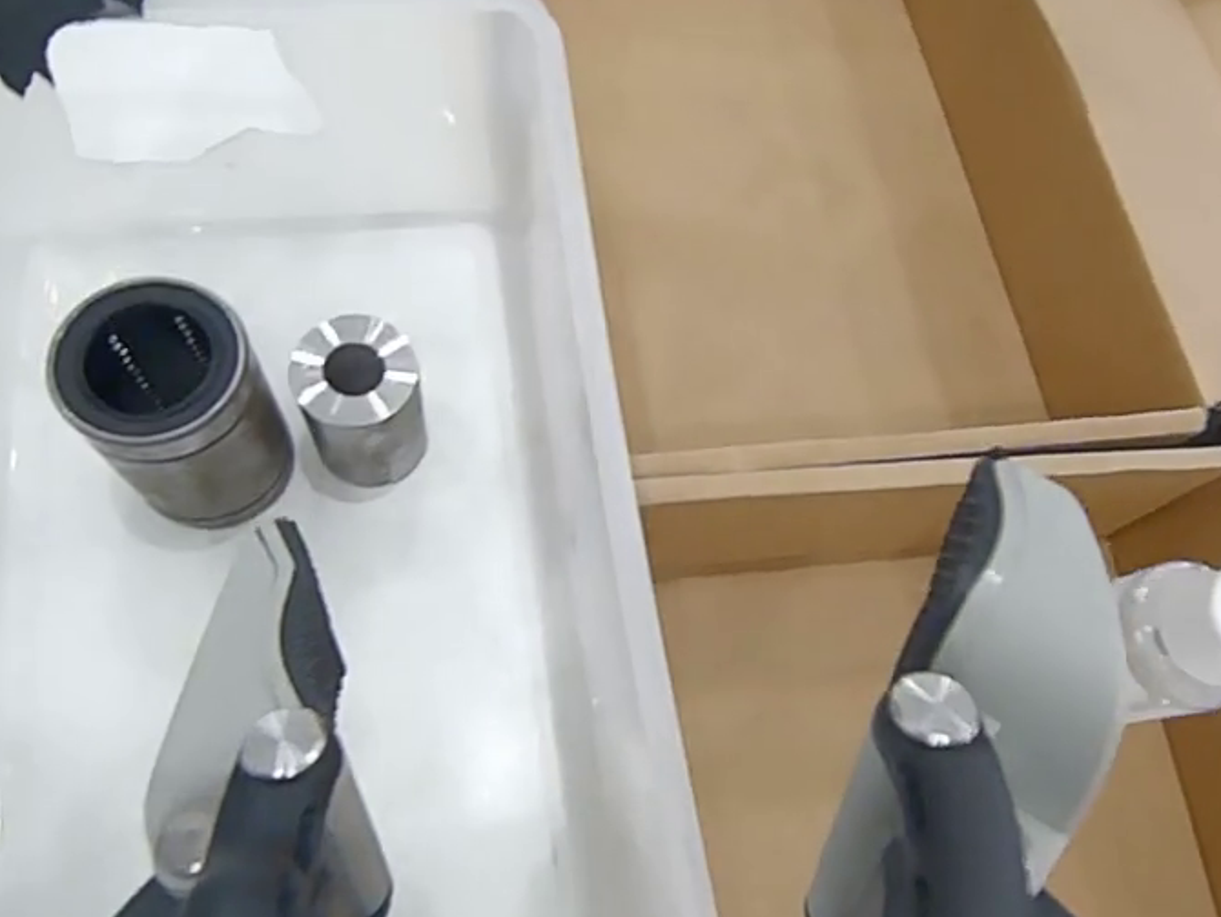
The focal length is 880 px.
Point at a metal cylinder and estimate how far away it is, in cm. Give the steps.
Pixel: (152, 367)
Edge pixels: (86, 301), (276, 497)
Size in pixels = sqrt((276 - 86)^2 + (497 - 301)^2) = 273 px
Real size: about 7.8 cm
Depth = focal length * real size / size in pixels = 880 * 7.8 / 273 = 25.1 cm
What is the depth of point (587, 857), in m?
0.273
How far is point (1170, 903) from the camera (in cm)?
29.8
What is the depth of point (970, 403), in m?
0.353
